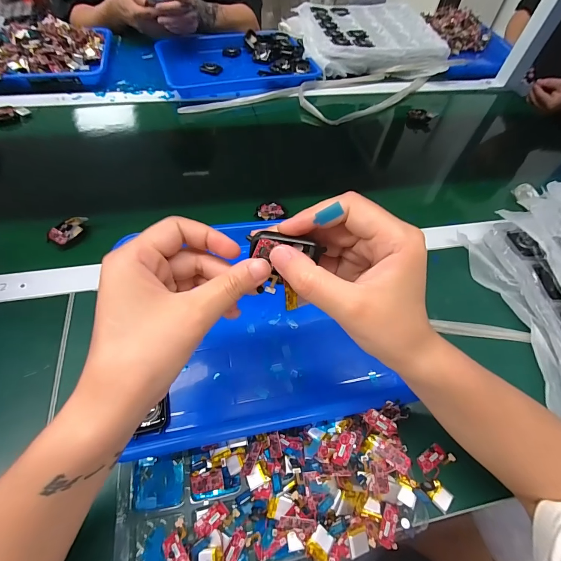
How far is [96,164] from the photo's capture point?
3.624 feet

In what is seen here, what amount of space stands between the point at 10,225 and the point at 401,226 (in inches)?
71.96

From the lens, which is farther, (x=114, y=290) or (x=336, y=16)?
(x=336, y=16)

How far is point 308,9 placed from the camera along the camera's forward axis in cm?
78.8

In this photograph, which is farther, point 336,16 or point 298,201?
point 298,201

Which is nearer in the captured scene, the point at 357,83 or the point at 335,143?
the point at 357,83

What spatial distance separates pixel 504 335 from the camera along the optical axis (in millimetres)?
370

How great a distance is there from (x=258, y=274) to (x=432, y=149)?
5.548 ft

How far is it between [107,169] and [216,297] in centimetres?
117.9

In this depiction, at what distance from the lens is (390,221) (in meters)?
0.171

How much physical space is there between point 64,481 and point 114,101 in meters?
0.679

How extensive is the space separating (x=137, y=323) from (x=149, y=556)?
233mm

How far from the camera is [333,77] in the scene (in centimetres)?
69.8

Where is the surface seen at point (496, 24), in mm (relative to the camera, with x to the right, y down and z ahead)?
(863, -1020, 1251)

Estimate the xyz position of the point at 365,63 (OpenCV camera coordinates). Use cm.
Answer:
(18.8, -48.2, 69.6)

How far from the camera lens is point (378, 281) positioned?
0.176 meters

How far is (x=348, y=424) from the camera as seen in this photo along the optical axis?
30.2 cm

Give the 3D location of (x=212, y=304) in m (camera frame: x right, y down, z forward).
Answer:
(-0.036, 0.013, 0.167)

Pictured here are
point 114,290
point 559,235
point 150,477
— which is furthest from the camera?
point 559,235

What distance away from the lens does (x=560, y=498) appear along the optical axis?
0.753 feet

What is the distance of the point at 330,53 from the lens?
0.677 m

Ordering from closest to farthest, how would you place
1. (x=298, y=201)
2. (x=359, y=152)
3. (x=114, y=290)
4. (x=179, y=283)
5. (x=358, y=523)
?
(x=114, y=290)
(x=179, y=283)
(x=358, y=523)
(x=359, y=152)
(x=298, y=201)

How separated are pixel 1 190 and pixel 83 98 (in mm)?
1072
